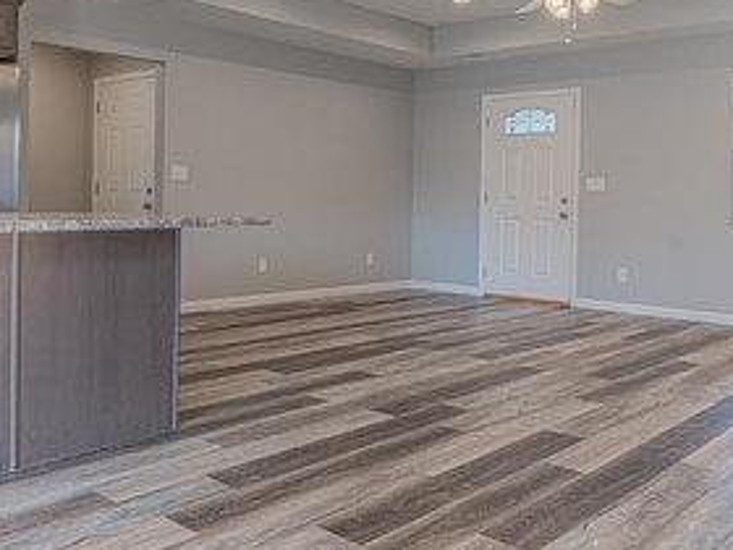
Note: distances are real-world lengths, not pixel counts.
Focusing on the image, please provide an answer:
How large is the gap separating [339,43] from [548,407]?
14.1 feet

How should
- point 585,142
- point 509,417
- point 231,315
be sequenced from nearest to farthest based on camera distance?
point 509,417
point 231,315
point 585,142

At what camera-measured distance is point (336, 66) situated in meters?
7.87

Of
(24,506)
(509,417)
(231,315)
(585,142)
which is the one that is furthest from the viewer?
(585,142)

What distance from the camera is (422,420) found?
12.4ft

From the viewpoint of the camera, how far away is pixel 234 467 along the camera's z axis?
3027mm

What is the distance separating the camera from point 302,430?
11.5ft

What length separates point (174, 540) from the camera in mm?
2382

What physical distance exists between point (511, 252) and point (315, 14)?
327 cm

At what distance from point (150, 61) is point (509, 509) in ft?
15.9

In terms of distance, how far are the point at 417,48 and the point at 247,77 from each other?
1.85 metres

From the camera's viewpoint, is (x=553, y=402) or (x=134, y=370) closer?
(x=134, y=370)

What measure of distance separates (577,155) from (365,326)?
300 cm

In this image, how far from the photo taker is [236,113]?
6902 mm

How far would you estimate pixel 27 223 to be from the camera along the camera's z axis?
2.60 metres

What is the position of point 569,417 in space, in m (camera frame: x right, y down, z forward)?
(0.93, 0.66, 4.01)

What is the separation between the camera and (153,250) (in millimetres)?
3186

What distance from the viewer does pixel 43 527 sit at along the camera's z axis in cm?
240

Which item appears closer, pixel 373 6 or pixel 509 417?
pixel 509 417

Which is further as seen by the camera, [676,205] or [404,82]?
[404,82]

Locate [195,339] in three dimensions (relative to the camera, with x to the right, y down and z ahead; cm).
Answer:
(-123, 45, 547)

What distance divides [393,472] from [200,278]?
13.1 feet

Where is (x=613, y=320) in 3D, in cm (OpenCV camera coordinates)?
(205, 36, 720)
